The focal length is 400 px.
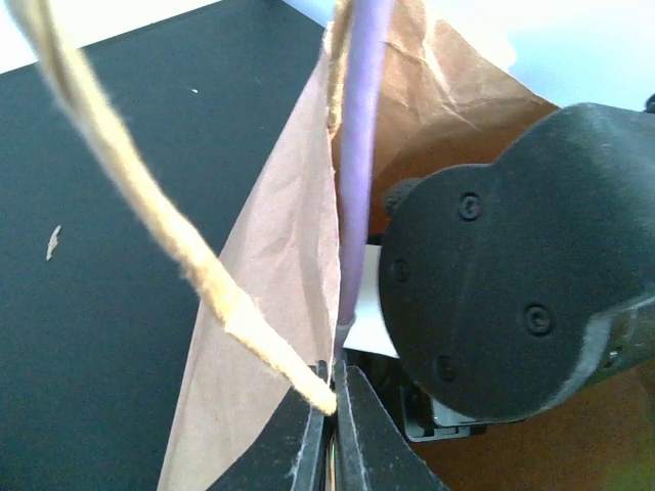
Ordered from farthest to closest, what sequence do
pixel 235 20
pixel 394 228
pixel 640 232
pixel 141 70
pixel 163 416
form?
1. pixel 235 20
2. pixel 141 70
3. pixel 163 416
4. pixel 394 228
5. pixel 640 232

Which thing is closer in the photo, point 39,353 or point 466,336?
point 466,336

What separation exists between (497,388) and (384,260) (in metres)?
0.043

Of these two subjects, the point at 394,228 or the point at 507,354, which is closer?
the point at 507,354

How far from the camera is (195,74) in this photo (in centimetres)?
58.1

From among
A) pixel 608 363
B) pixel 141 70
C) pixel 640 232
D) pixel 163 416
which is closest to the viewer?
pixel 640 232

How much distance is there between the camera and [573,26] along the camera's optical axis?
0.557 meters

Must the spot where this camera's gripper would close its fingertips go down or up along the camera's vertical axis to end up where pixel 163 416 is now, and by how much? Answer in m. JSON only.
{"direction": "down", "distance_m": 0.109}

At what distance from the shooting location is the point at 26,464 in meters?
0.298

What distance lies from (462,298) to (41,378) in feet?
1.227

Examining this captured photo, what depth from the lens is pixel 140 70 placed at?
1.834ft

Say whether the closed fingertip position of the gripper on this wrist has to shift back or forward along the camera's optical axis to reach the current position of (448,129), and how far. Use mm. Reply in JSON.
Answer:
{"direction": "forward", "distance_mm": 82}

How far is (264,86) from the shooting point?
1.970 feet

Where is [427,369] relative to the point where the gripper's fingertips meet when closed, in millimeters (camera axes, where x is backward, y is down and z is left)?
(-4, -3, -24)

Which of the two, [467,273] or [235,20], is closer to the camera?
[467,273]

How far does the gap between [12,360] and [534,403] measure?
0.403 m

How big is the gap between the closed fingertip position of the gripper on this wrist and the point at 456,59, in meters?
0.126

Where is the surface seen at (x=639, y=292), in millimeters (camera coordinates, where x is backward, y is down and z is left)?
(-61, 7, -47)

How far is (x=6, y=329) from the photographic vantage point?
34.3 cm

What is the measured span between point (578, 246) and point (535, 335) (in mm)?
18

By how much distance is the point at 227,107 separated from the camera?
0.557 meters

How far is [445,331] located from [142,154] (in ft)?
1.569

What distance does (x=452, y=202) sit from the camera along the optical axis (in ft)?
0.293

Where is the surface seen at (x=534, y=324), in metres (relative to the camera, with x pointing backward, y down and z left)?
(-0.073, 0.014, -0.038)

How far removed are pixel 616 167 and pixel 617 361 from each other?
45mm

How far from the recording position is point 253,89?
23.22 inches

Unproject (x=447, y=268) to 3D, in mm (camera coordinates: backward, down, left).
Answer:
(-92, 5, -27)
